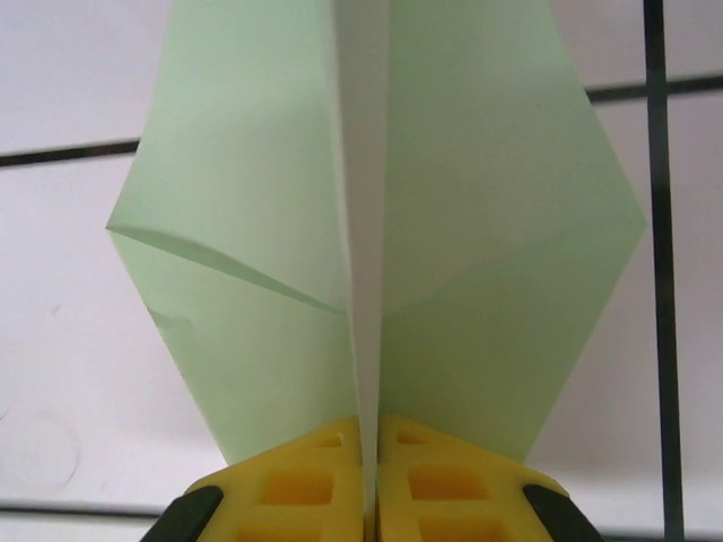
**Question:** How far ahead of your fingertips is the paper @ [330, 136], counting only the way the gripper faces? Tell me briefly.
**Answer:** 41mm in the pointing direction.

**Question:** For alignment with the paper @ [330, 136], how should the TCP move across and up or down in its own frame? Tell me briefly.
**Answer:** Go 10mm to the left and 55mm up.

